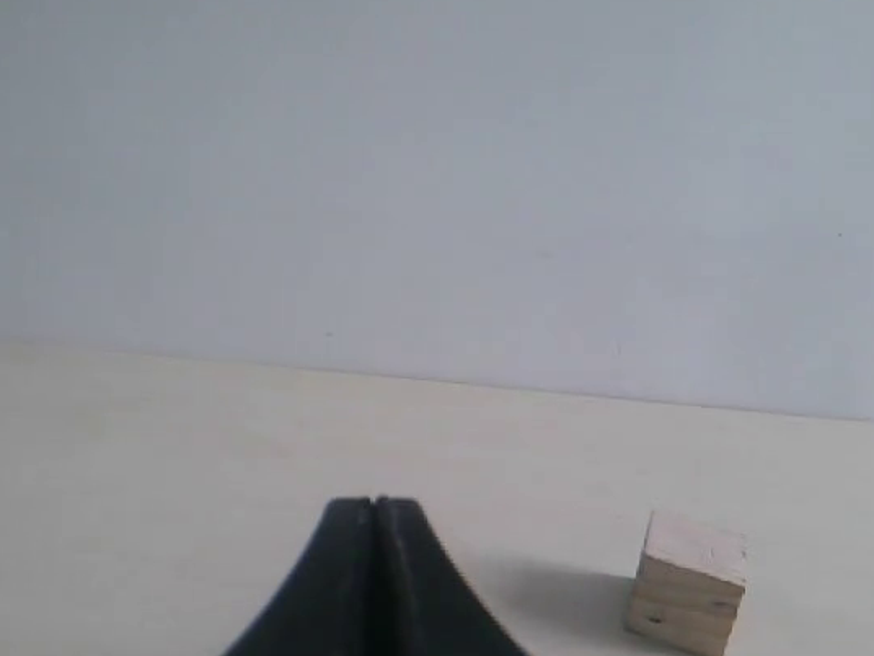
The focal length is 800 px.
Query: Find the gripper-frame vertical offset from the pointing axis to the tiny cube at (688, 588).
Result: 19 centimeters down
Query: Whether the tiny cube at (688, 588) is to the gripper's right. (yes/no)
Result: yes
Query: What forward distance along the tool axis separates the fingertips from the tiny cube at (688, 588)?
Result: about 25 centimeters
